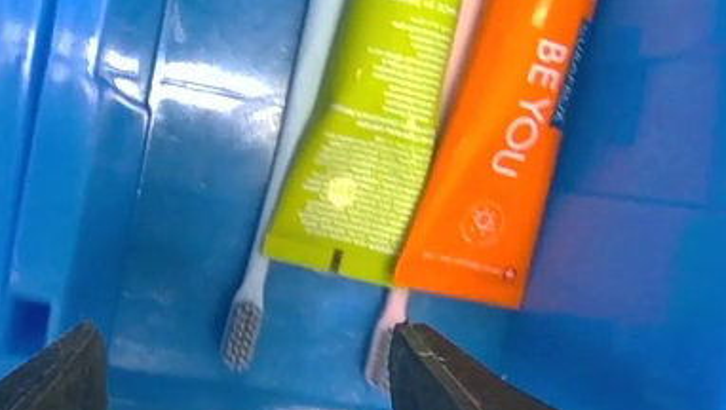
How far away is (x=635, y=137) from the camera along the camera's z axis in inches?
9.04

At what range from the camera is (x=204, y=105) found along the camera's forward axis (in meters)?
0.251

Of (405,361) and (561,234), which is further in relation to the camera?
(561,234)

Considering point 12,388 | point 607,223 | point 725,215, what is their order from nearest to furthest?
point 12,388 < point 725,215 < point 607,223

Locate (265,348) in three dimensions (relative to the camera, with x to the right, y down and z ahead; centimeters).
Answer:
(-3.2, 4.6, 26.0)

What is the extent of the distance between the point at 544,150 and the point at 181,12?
11.7cm

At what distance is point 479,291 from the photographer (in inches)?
10.28

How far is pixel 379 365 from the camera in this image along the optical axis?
0.856 feet

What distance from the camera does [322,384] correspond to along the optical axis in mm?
264

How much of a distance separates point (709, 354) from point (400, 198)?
3.89 inches

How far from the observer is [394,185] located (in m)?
0.250

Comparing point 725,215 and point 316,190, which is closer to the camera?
point 725,215

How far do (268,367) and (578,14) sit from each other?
0.461ft

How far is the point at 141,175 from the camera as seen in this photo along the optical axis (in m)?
0.248

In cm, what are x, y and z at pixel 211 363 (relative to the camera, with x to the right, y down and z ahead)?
(-4.8, 5.0, 25.7)

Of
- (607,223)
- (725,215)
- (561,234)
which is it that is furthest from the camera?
(561,234)

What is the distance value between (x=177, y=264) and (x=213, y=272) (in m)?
0.012

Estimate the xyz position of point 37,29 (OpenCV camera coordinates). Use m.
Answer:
(-0.057, -0.031, 0.138)

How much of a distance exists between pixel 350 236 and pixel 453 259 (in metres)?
0.032

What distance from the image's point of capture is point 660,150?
0.216 meters

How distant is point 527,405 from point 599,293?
0.134 metres

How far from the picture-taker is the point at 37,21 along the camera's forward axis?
0.452 ft

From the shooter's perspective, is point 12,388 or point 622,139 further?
point 622,139
